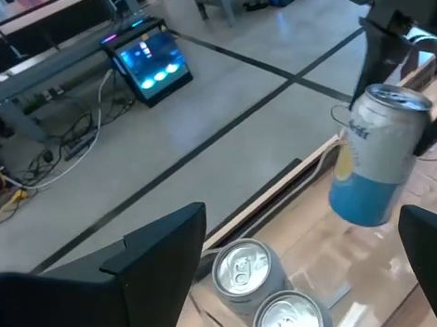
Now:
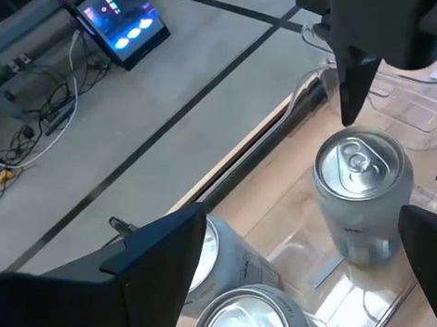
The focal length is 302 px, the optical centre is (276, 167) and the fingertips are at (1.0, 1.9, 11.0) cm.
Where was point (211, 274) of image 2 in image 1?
[265, 281]
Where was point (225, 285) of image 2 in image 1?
[273, 289]
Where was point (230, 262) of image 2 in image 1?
[277, 274]
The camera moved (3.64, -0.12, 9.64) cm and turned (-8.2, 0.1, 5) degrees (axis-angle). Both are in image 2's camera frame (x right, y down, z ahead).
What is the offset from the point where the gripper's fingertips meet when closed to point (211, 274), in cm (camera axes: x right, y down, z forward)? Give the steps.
Match in image 1: (265, 281)
Lens distortion: small
With the camera's turn undone = (265, 281) rotated by (8.2, -0.1, -5) degrees = (273, 234)
Shift in x = 273 - 211 = 62 px
Pixels from centre = 273 - 276 = -3 px
Depth = (focal length · move right - pixels from centre · move ahead) / shift = (302 · 3.64 - (-3) · 9.64) / 62 = (1099.28 - (-28.92)) / 62 = 1128.2 / 62 = 18.2 cm
Right of the camera = (x - centre x) · depth / focal length = (211 - 276) · 18.2 / 302 = -3.9 cm
Down from the camera = (y - centre y) · depth / focal length = (274 - 167) · 18.2 / 302 = 6.4 cm
From the fingertips = (right, down, depth) - fingertips = (-3.9, 6.4, 18.2) - (1.0, 1.9, 11.0) = (-4.9, 4.5, 7.2) cm
Between the fingers? no
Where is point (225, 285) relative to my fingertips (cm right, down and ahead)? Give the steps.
Match in image 1: (273, 289)
Lens distortion: small
With the camera's turn undone = (273, 289) rotated by (8.2, -0.1, -5) degrees = (281, 241)
Shift in x = 281 - 225 = 56 px
Pixels from centre = 281 - 276 = 5 px
Depth = (focal length · move right - pixels from centre · move ahead) / shift = (302 · 3.64 - 5 · 9.64) / 56 = (1099.28 - 48.2) / 56 = 1051.08 / 56 = 18.8 cm
Right of the camera = (x - centre x) · depth / focal length = (225 - 276) · 18.8 / 302 = -3.2 cm
Down from the camera = (y - centre y) · depth / focal length = (285 - 167) · 18.8 / 302 = 7.3 cm
From the fingertips = (right, down, depth) - fingertips = (-3.2, 7.3, 18.8) - (1.0, 1.9, 11.0) = (-4.2, 5.4, 7.8) cm
Between the fingers? no
